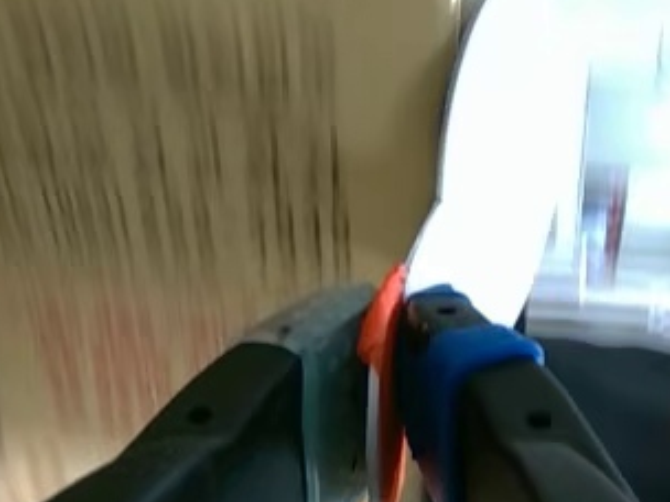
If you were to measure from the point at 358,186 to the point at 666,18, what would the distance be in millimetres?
2664

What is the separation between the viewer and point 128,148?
156mm

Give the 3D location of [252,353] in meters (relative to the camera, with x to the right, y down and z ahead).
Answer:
(-0.009, 0.011, 0.098)

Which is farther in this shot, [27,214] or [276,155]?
[27,214]

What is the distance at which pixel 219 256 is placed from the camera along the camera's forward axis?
16.4 cm

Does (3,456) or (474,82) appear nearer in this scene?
(474,82)

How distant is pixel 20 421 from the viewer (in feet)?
0.67

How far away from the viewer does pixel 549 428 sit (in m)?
0.08

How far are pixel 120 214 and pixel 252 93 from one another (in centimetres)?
3.8

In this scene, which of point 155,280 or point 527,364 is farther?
point 155,280

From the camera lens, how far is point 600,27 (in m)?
2.58

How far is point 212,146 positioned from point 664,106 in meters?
2.62

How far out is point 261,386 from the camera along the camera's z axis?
9.1cm

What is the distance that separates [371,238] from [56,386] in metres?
0.08

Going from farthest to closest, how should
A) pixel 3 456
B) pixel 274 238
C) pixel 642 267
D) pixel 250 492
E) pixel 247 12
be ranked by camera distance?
pixel 642 267 → pixel 3 456 → pixel 274 238 → pixel 247 12 → pixel 250 492

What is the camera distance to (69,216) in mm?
168

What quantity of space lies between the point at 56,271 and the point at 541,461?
12.6 centimetres

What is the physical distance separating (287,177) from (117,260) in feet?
0.13

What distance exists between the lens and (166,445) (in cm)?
8.1

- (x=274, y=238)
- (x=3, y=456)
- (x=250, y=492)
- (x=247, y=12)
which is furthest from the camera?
(x=3, y=456)

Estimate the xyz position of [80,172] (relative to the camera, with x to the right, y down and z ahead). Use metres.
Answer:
(-0.044, -0.014, 0.162)

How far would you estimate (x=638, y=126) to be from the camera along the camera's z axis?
256.4cm

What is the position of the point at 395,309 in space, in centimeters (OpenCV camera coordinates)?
(0.8, 0.8, 11.4)
